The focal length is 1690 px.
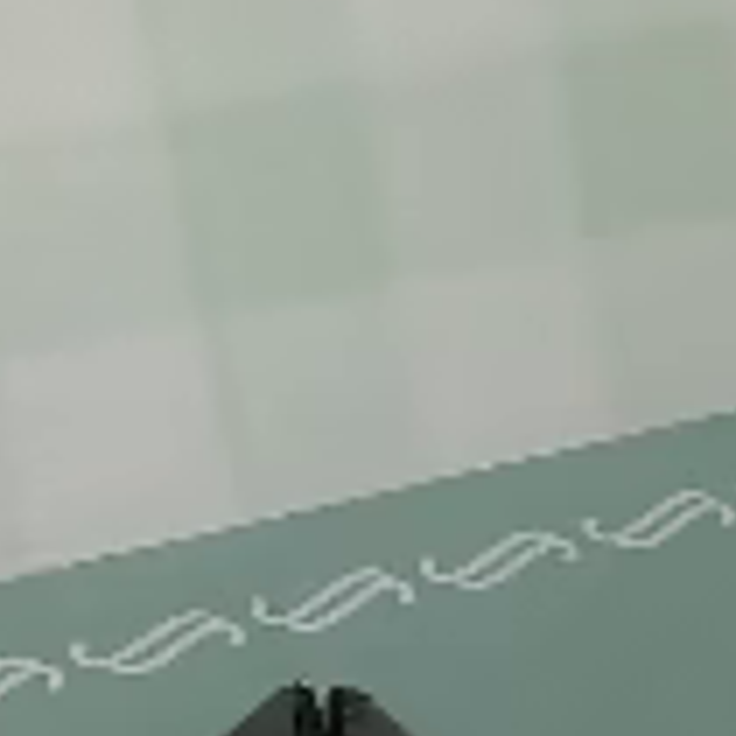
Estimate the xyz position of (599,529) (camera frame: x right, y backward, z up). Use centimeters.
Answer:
(4.6, -33.1, -3.2)

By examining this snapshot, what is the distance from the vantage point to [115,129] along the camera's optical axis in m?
0.305

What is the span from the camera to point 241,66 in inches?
12.22

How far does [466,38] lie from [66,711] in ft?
0.478

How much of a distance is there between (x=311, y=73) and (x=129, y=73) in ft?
0.110

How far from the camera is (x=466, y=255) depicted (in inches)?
12.70

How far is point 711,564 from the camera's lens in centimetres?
33.7

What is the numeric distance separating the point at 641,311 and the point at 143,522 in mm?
105

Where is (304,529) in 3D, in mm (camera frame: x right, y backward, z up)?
(-12, -317, -30)

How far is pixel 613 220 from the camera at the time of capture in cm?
33.0

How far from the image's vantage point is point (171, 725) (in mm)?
310

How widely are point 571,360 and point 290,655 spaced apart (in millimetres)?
79

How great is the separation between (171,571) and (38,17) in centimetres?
10.2

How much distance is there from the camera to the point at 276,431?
314 millimetres

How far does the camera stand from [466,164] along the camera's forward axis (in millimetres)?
322

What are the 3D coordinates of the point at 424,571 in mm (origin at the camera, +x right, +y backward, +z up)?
(11, -323, -39)

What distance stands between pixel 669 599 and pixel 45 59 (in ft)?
0.519

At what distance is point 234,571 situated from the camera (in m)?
0.313
